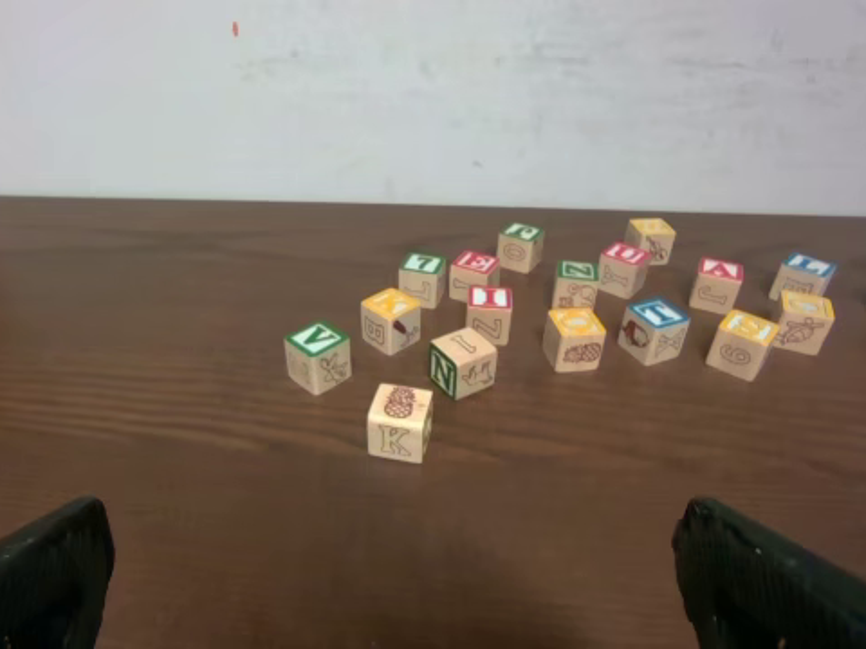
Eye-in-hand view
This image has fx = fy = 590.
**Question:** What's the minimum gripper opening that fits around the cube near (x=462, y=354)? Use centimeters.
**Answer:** 4.4

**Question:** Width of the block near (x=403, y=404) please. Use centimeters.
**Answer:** 3.2

